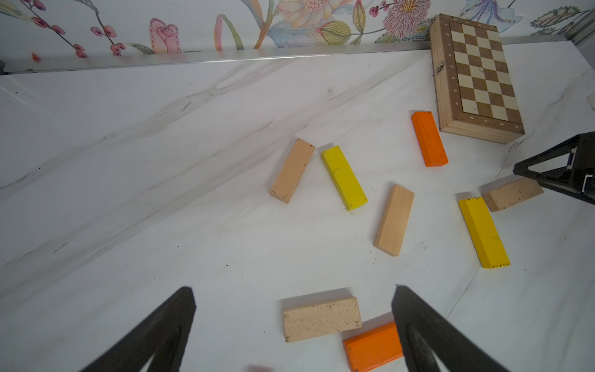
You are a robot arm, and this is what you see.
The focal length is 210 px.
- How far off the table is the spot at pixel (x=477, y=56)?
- It's 3.1 cm up.
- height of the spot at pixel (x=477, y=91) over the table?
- It's 3.0 cm up.
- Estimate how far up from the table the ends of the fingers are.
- I'd estimate 17.4 cm.
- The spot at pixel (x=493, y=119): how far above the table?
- Its height is 3.0 cm.
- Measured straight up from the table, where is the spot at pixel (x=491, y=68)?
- It's 3.0 cm up.
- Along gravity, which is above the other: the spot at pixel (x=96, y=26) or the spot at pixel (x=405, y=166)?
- The spot at pixel (x=96, y=26) is higher.
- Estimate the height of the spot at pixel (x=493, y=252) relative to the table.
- Its height is 1.6 cm.
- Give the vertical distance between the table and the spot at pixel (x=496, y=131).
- It's 2.5 cm up.
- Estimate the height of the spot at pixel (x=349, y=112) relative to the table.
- It's 0.0 cm up.
